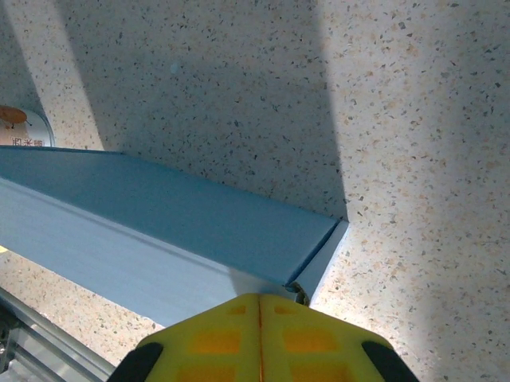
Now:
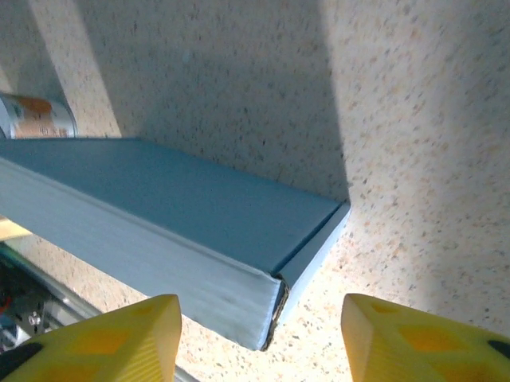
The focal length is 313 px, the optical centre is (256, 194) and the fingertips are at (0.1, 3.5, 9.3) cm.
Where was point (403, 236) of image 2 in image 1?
[402, 255]
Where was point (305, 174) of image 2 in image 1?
[299, 191]
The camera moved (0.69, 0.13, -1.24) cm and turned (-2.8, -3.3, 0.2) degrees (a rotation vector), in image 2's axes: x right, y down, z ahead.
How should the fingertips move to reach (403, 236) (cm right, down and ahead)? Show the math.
Match in image 1: (402, 255)
Lens distortion: small
With the camera's turn undone = (402, 255) rotated by (2.8, 3.3, -0.2) degrees = (423, 240)
Parallax in x = 423 - 403 = 20 px
Pixels from centre = 423 - 256 = 167 px
Depth = (focal length * move right - pixels from centre * move ahead) / parallax = (313 * 0.69 - 167 * (-1.24)) / 20 = (215.97 - (-207.08)) / 20 = 423.05 / 20 = 21.2 cm
Right of the camera = (x - centre x) * depth / focal length = (403 - 256) * 21.2 / 313 = 10.0 cm
Down from the camera = (y - centre y) * depth / focal length = (236 - 194) * 21.2 / 313 = 2.8 cm
Offset = (right, down, depth) - fingertips = (10.0, 2.8, 21.2) - (0.1, 3.5, 9.3) = (9.9, -0.7, 11.9) cm
Would closing now pinch that exact spot? no
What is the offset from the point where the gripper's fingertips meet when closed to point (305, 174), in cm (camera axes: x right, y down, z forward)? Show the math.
Match in image 1: (299, 191)
Lens distortion: small
With the camera's turn undone = (299, 191) rotated by (2.8, 3.3, -0.2) degrees = (318, 175)
Parallax in x = 318 - 305 = 13 px
Pixels from centre = 318 - 256 = 62 px
Depth = (focal length * move right - pixels from centre * move ahead) / parallax = (313 * 0.69 - 62 * (-1.24)) / 13 = (215.97 - (-76.88)) / 13 = 292.85 / 13 = 22.5 cm
Right of the camera = (x - centre x) * depth / focal length = (305 - 256) * 22.5 / 313 = 3.5 cm
Down from the camera = (y - centre y) * depth / focal length = (174 - 194) * 22.5 / 313 = -1.4 cm
Offset = (right, down, depth) - fingertips = (3.5, -1.4, 22.5) - (0.1, 3.5, 9.3) = (3.4, -4.9, 13.2) cm
Would closing now pinch that exact spot? no
